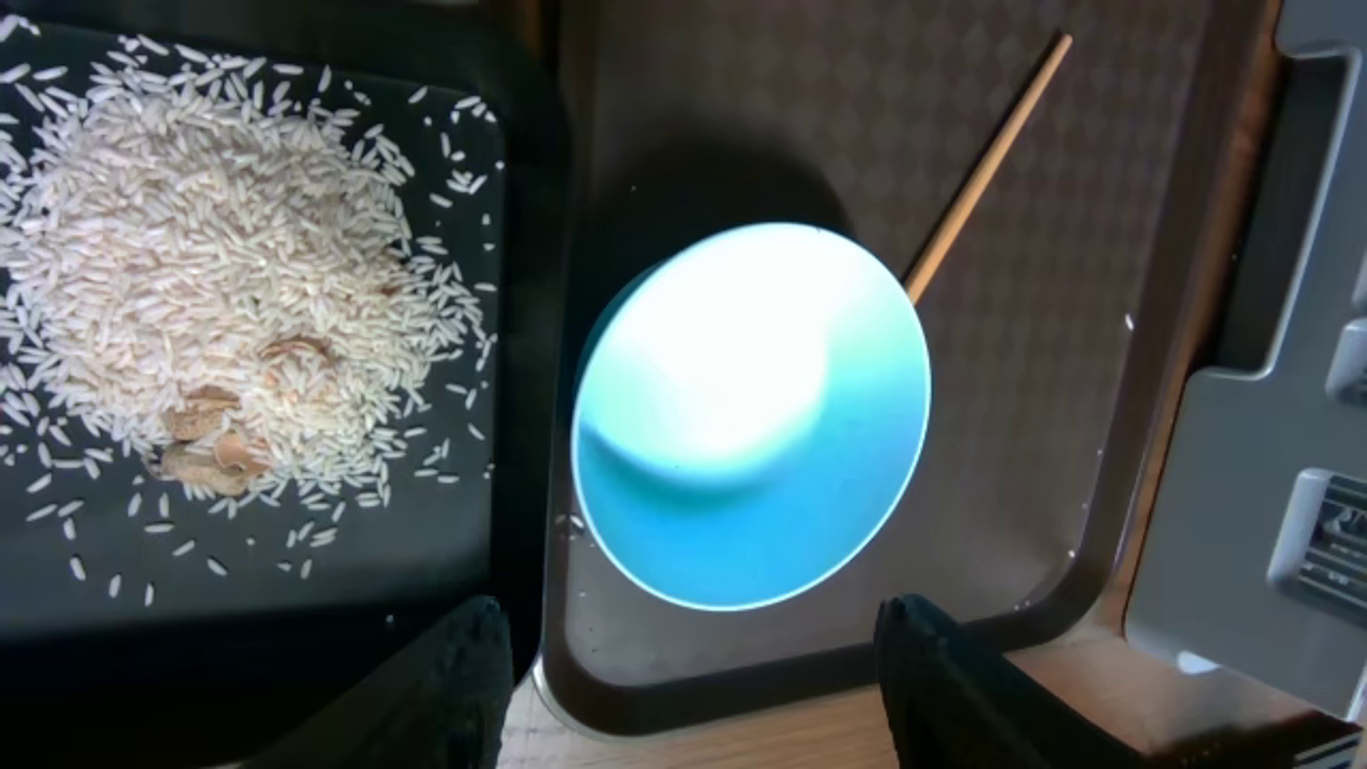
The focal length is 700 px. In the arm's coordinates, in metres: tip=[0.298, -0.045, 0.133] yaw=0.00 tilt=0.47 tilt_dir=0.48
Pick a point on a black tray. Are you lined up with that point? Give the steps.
Black tray: pixel (174, 693)
Spot straight below the gripper: (509, 396)
Error right in the picture ≈ -0.100 m
Error up in the picture ≈ -0.078 m
Picture right, in the arm's axes = (cos(yaw), sin(yaw)) = (cos(0.00), sin(0.00)) = (1.000, 0.000)
Picture up, in the arm's axes = (-sin(yaw), cos(yaw)) = (0.000, 1.000)
Move = error right × picture right + error up × picture up = -0.100 × (1.000, 0.000) + (-0.078) × (0.000, 1.000) = (-0.100, -0.078) m
New position = tip + move = (0.298, -0.045) + (-0.100, -0.078) = (0.198, -0.123) m
Distance to move = √((-0.100)² + (-0.078)²) = 0.127 m
Lined up (within 0.02 m)? 0.127 ≥ 0.02, so no
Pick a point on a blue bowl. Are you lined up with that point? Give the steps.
Blue bowl: pixel (752, 402)
Spot straight below the gripper: (509, 396)
Error right in the picture ≈ 0.087 m
Error up in the picture ≈ -0.011 m
Picture right, in the arm's axes = (cos(yaw), sin(yaw)) = (cos(0.00), sin(0.00)) = (1.000, 0.000)
Picture up, in the arm's axes = (-sin(yaw), cos(yaw)) = (0.000, 1.000)
Move = error right × picture right + error up × picture up = 0.087 × (1.000, 0.000) + (-0.011) × (0.000, 1.000) = (0.087, -0.011) m
New position = tip + move = (0.298, -0.045) + (0.087, -0.011) = (0.385, -0.056) m
Distance to move = √(0.087² + (-0.011)²) = 0.088 m
Lined up (within 0.02 m)? 0.088 ≥ 0.02, so no
